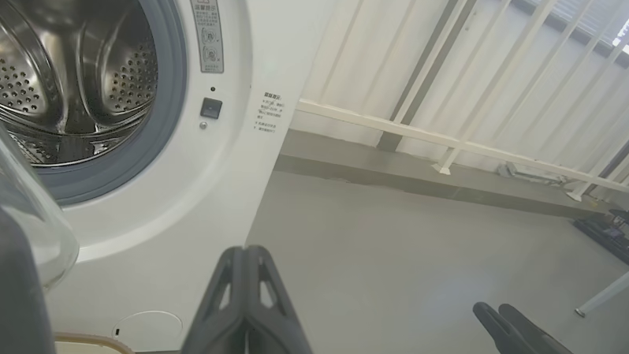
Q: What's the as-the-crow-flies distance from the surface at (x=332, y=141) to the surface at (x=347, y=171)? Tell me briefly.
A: The real-world distance between the surface at (x=332, y=141) and the surface at (x=347, y=171) is approximately 14cm.
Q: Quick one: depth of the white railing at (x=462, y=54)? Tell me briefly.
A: In this image, the depth of the white railing at (x=462, y=54) is roughly 145cm.
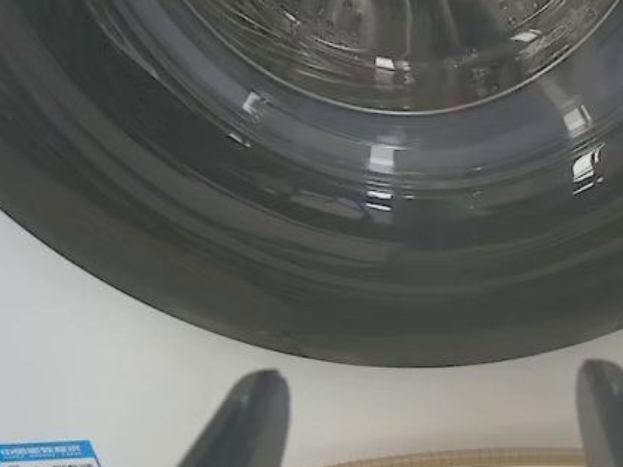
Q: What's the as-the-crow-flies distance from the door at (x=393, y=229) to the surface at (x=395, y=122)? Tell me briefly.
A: The real-world distance between the door at (x=393, y=229) and the surface at (x=395, y=122) is approximately 6cm.
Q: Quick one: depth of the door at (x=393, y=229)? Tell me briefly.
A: In this image, the depth of the door at (x=393, y=229) is roughly 38cm.
